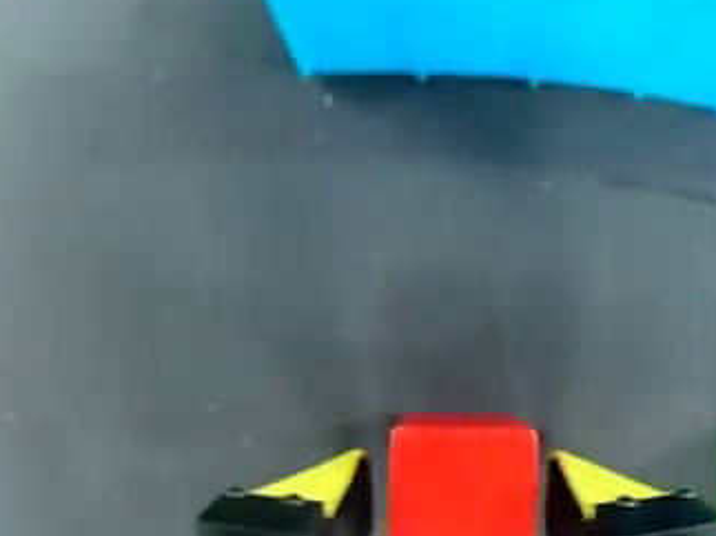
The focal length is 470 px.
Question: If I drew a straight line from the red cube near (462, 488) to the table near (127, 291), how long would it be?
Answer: 11.1 cm

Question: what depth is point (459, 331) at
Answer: 11.6 cm

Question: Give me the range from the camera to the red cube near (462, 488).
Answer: 8.3 cm

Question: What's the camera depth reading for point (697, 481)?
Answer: 9.6 cm

